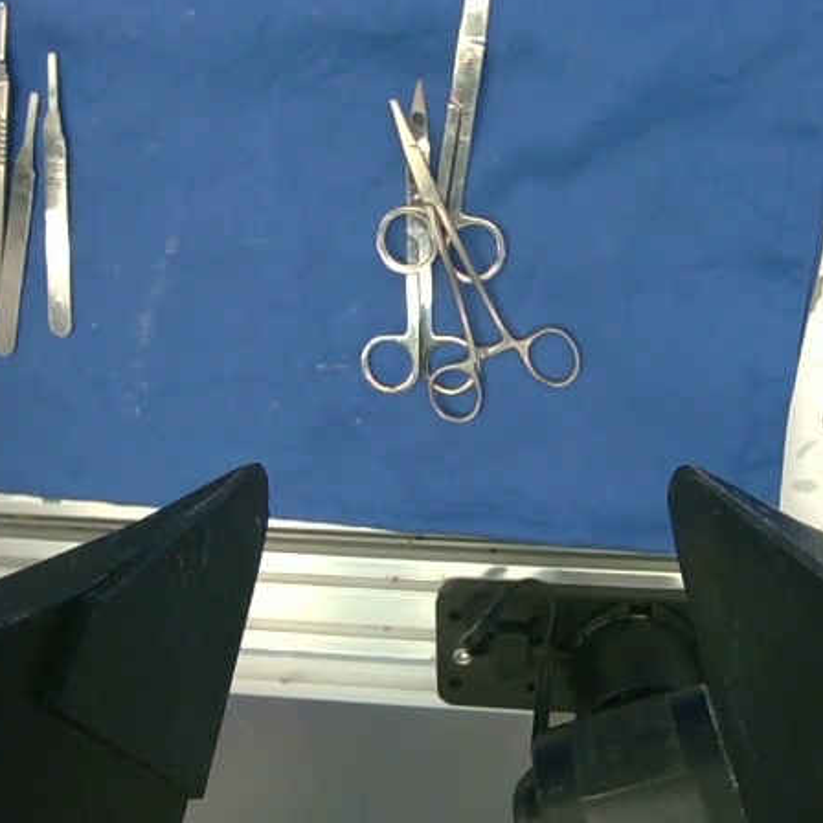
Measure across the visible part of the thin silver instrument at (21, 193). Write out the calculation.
Real span ≈ 12.5 cm
Opposite edges: (2, 355), (34, 92)
Span in pixels = √((34 − 2)² + (355 − 92)²) = 265 px
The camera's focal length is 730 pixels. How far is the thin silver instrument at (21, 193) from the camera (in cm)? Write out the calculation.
Depth = focal length × real span ÷ span in pixels = 730 × 12.5 ÷ 265 = 34.4 cm
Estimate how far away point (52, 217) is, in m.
0.33
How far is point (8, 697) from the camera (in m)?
0.07
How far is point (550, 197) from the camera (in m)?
0.31
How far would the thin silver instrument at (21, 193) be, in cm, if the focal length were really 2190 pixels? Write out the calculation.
Depth = focal length × real span ÷ span in pixels = 2190 × 12.5 ÷ 265 = 103.3 cm
